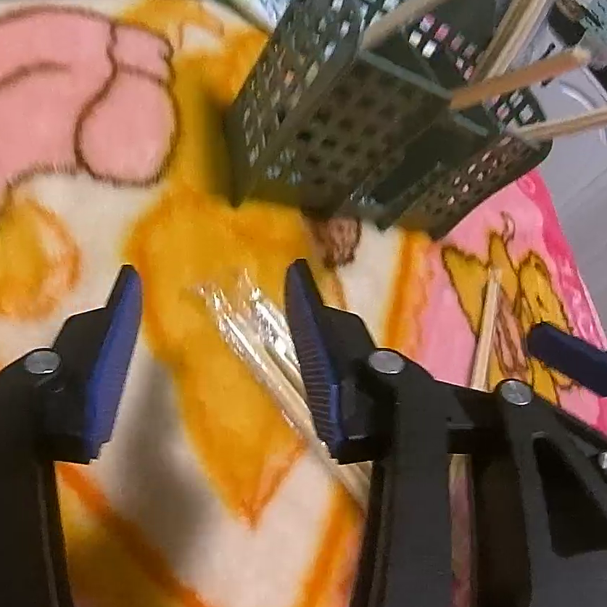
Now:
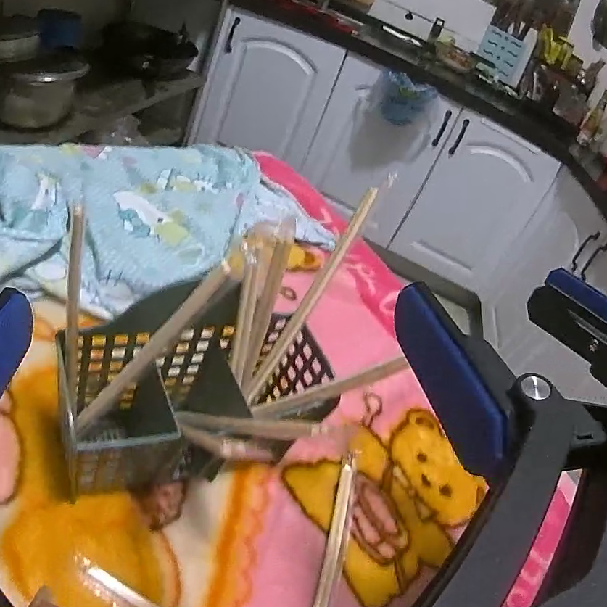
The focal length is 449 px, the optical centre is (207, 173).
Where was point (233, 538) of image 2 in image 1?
[402, 303]
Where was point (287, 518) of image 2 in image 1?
[447, 302]
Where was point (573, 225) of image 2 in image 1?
out of view
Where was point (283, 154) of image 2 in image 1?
hidden
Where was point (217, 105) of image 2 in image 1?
out of view
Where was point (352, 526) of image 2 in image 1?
[495, 338]
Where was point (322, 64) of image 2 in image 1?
out of view
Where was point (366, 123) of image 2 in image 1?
hidden
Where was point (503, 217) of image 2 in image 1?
[572, 167]
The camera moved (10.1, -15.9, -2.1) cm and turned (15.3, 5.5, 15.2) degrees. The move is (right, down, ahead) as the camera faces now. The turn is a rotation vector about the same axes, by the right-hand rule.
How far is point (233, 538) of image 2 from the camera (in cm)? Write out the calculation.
Same point in image 1: (402, 303)
Lens distortion: too large to triangulate
Depth ≈ 24.9 cm
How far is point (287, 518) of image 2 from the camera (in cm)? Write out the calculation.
Same point in image 1: (447, 302)
Lens distortion: too large to triangulate
Depth ≈ 27.1 cm
